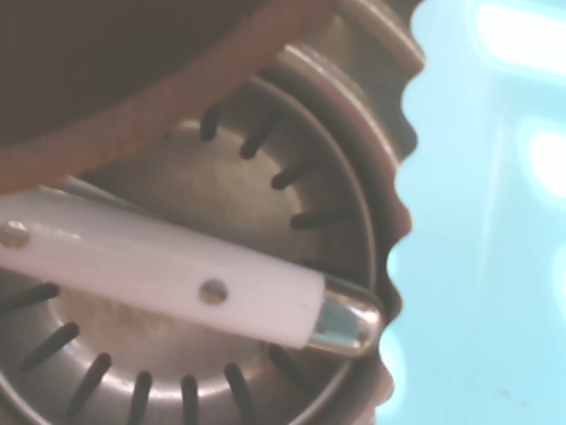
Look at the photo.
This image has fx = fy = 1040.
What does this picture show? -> It shows a white handle with metal studs and a shiny metal end lying across a round, slotted metal dish, with a brown curved object at the upper left and a bright light blue surface on the right.
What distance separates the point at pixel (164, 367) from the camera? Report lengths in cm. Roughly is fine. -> 20
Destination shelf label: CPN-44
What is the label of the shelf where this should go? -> The destination shelf label is CPN-44.
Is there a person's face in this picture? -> No, there is no face in the picture.
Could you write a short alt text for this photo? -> Close-up of a metal dish and a white handle beside a glossy light blue surface.
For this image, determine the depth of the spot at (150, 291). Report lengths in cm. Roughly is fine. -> 18
